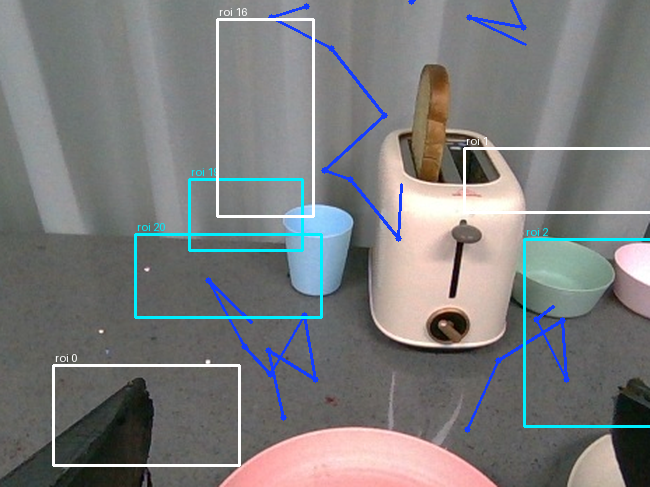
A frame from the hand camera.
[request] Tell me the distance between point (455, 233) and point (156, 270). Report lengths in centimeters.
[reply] 38.5 cm
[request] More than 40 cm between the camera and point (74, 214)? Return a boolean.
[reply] True
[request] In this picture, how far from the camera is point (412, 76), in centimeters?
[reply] 64.7 cm
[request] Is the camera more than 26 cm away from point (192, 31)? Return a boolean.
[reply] True
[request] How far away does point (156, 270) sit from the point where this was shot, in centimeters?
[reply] 68.2 cm
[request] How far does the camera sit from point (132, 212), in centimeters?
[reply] 76.0 cm
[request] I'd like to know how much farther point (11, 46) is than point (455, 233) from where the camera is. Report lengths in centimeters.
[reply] 16.6 cm
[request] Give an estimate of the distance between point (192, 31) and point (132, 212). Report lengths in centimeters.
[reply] 25.5 cm
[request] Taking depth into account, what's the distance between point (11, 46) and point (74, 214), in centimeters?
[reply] 20.9 cm
